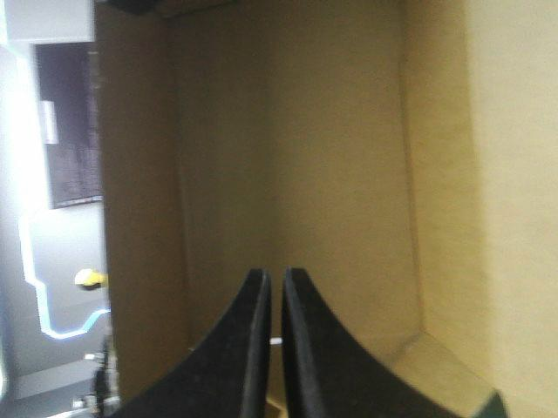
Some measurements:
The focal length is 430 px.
Q: Find the distance between the spot at pixel <71, 217> and the camera.
A: Looking through the camera, the spot at pixel <71, 217> is about 3.8 meters away.
Q: How far into the scene is the spot at pixel <90, 233>, counting from the camera?
A: The camera is separated from the spot at pixel <90, 233> by 3.9 meters.
Q: need distance the spot at pixel <40, 333> to the spot at pixel <352, 399>
A: The vector from the spot at pixel <40, 333> to the spot at pixel <352, 399> has a length of 4.4 meters.
Q: Find the distance between the spot at pixel <22, 348> and the camera.
A: Along the camera's viewing axis, the spot at pixel <22, 348> is 3.7 meters out.
Q: The spot at pixel <40, 333> or the spot at pixel <352, 399>: which one is nearer the camera?
A: In the comparison between the spot at pixel <40, 333> and the spot at pixel <352, 399>, the closer to the camera is the spot at pixel <352, 399>.
Q: I want to know how far the spot at pixel <57, 291> is from the camera.
A: The spot at pixel <57, 291> appears at a camera distance of 3.8 meters.
Q: Report the depth value at the spot at pixel <24, 394>.
A: The distance from the camera to the spot at pixel <24, 394> comes out to 3.5 meters.
